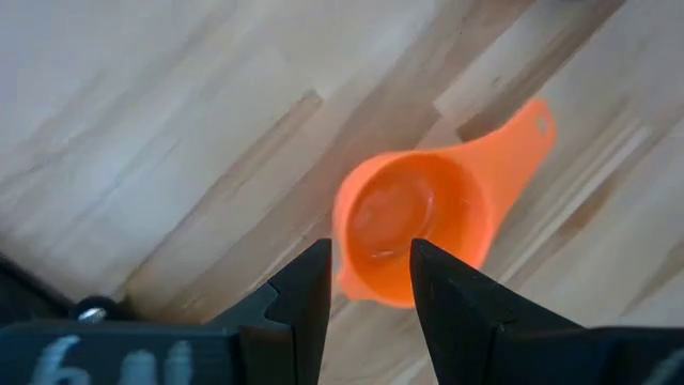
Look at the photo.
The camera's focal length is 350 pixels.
From fingertips to the orange measuring cup near (438,194), what's the distance in millimeters?
104 mm
For pointing straight at the handle near (502,156), is the needed shift up or down in the camera frame?
up
how far sideways is the handle near (502,156) from the tool tip
(in millimeters)
right by 70 mm
Would the gripper still be short of the handle near (502,156) after advancing 50 mm in the direction it points? Reply YES or NO.
YES
